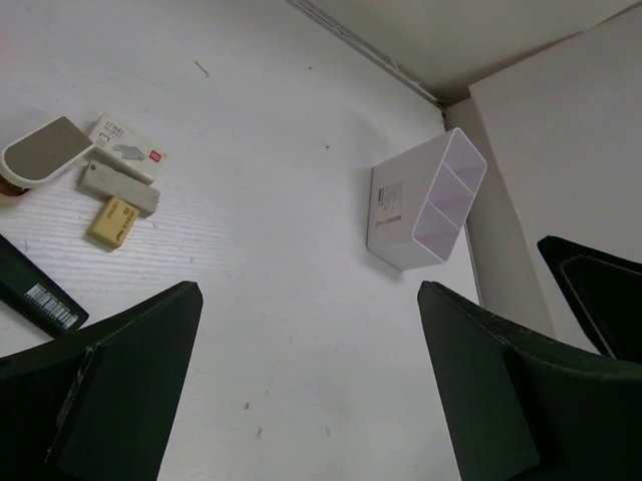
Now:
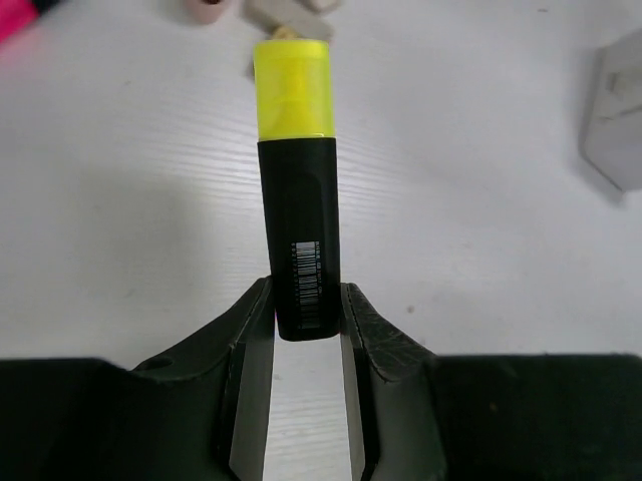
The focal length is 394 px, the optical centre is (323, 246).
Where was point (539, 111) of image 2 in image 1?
[332, 222]
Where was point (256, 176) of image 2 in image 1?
hidden
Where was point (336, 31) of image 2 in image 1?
[161, 192]
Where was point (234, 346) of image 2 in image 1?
on the gripper
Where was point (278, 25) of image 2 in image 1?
[110, 196]
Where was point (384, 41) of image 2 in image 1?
[204, 190]
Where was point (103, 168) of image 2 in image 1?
out of view
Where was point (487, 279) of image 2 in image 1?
[306, 363]
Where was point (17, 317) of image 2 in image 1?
out of view
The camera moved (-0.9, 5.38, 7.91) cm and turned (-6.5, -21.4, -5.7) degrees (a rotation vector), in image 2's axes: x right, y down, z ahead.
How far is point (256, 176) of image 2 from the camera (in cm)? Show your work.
Match in image 1: hidden, so can't triangulate
Estimated depth ≈ 23.5 cm
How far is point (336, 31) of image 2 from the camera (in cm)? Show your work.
Match in image 1: (161, 192)
Lens distortion: small
With the camera's turn undone = (161, 192) rotated by (6.5, 21.4, 5.7) degrees = (322, 143)
Shift in y = 143 − 31 = 112 px
Pixels from centre = 143 − 246 = -103 px
Depth = (focal length × move down − pixels from centre × move ahead) ÷ shift = (394 × 5.38 − (-103) × 7.91) ÷ 112 = (2119.72 − (-814.73)) ÷ 112 = 2934.45 ÷ 112 = 26.2 cm
